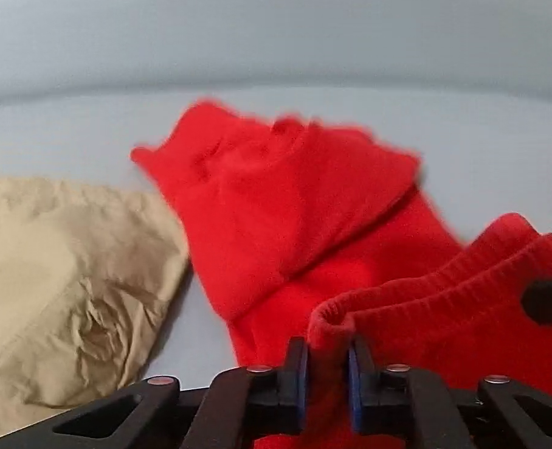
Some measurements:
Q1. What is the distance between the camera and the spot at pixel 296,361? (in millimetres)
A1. I'd estimate 111 mm.

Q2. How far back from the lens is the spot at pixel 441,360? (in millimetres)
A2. The depth is 155 mm.

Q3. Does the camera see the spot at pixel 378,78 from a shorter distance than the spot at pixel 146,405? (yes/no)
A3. No

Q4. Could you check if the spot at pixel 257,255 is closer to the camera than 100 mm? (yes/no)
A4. No

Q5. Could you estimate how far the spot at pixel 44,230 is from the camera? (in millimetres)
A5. Roughly 223 mm from the viewpoint.

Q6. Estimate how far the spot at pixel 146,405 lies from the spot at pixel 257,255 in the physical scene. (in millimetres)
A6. 143 mm or so.

